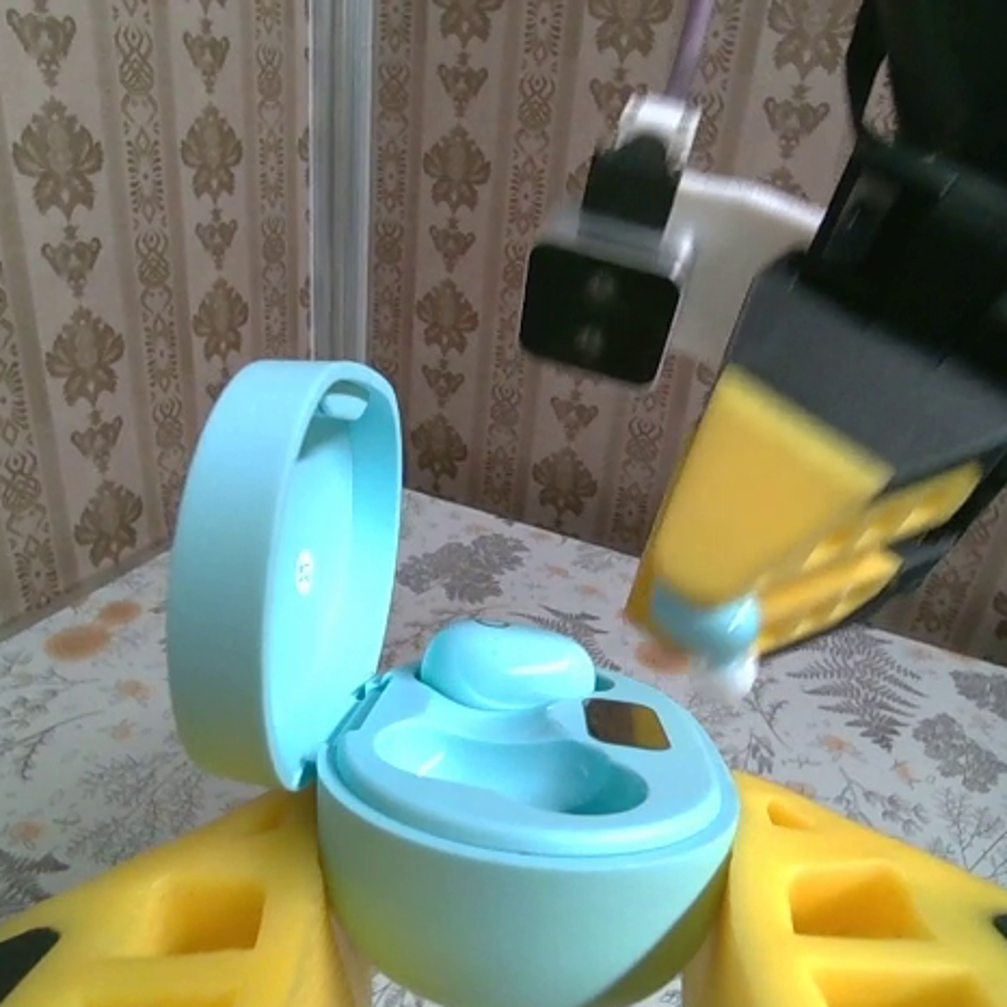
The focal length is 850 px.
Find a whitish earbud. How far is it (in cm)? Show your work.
Location: (487, 664)
Edge pixels: (422, 665), (593, 665)
Span in the image = 593 - 422 = 171 px
Actual span: about 1.9 cm
Depth = focal length * actual span / span in the image = 850 * 1.9 / 171 = 9.4 cm
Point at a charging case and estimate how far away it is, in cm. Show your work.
Location: (526, 858)
Edge pixels: (190, 466), (662, 983)
Span in the image = sqrt((662 - 190)^2 + (983 - 466)^2) = 700 px
Actual span: about 5.5 cm
Depth = focal length * actual span / span in the image = 850 * 5.5 / 700 = 6.7 cm
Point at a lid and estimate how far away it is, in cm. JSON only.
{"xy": [329, 444], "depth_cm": 9.3}
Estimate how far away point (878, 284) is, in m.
0.178
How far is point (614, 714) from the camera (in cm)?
8.9
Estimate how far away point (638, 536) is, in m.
0.815
